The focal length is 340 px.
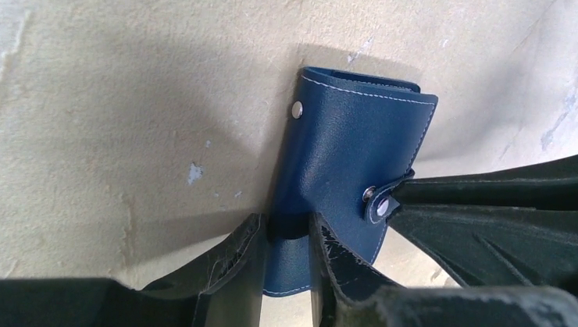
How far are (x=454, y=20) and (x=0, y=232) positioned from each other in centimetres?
20.1

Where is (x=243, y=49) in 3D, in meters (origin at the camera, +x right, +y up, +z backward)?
(-0.015, 0.039, -0.114)

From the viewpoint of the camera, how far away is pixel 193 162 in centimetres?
12.4

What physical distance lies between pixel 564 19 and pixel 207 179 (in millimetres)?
264

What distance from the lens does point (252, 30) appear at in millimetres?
113

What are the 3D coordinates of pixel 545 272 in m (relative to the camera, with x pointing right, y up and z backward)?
(0.102, -0.044, -0.127)

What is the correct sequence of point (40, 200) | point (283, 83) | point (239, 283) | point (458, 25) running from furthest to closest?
point (458, 25) > point (283, 83) > point (40, 200) > point (239, 283)

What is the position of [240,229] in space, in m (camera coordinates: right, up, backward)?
(-0.016, -0.023, -0.117)

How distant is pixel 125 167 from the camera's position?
11.2cm

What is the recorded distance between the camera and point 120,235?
0.400 ft

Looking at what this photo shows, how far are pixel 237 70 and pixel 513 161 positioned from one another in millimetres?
280

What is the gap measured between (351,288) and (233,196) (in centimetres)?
8.1

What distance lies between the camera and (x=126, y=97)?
4.04 inches

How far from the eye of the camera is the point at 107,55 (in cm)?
9.5

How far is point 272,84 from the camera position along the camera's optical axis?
4.98 inches

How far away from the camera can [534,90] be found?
24.8 cm

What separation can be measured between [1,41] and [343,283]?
9.8 cm

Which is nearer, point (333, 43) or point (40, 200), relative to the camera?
point (40, 200)

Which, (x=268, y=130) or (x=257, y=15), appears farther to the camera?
(x=268, y=130)

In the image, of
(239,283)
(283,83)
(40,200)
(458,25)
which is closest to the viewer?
(239,283)

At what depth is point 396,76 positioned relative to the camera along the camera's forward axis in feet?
0.524

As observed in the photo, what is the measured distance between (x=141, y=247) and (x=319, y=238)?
0.069 metres

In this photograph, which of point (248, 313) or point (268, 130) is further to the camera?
point (268, 130)
